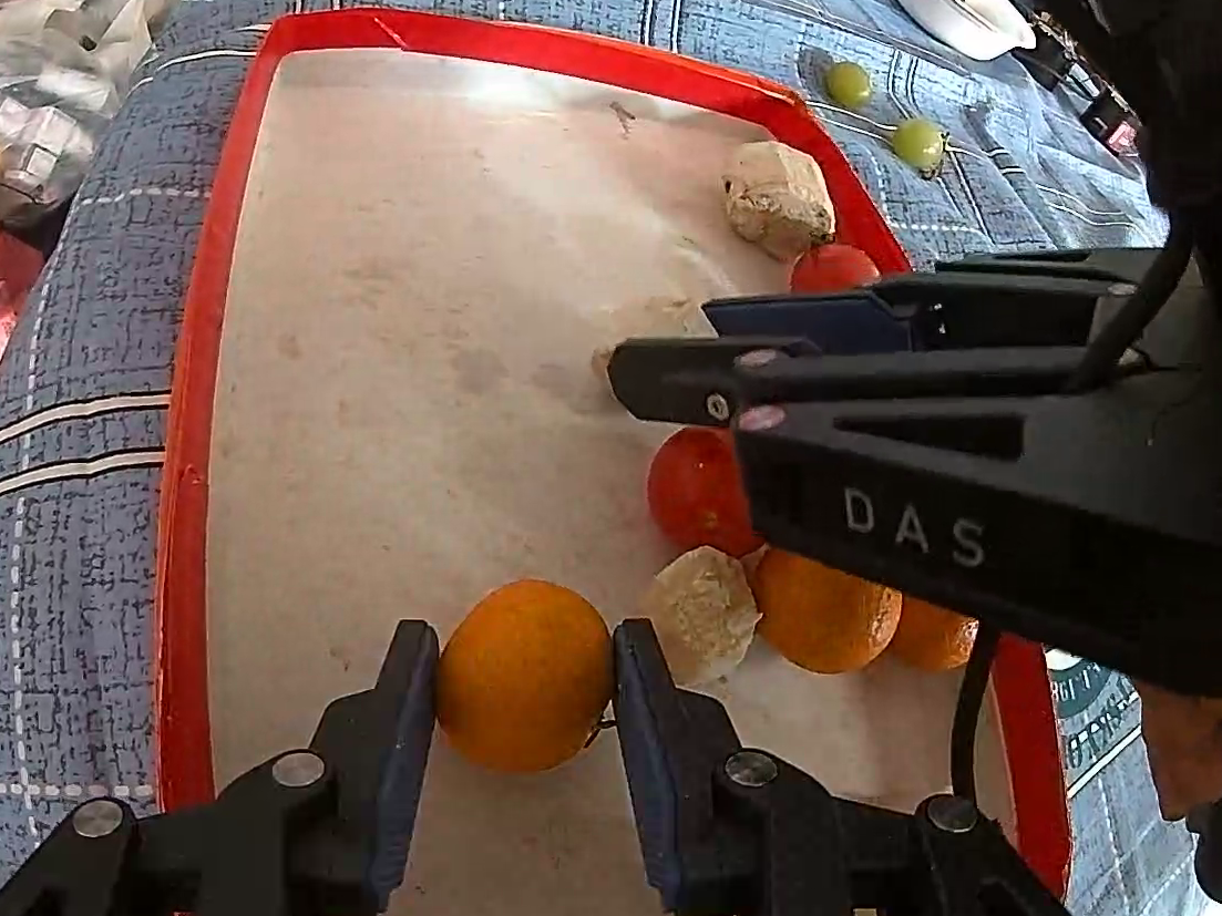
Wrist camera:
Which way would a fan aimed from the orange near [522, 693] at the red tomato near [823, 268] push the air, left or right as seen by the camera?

right

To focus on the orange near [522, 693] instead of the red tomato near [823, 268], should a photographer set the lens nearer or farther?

nearer

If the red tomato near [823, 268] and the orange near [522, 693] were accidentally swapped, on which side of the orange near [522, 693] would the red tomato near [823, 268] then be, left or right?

left

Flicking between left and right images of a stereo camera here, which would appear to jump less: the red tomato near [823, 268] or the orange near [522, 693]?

the red tomato

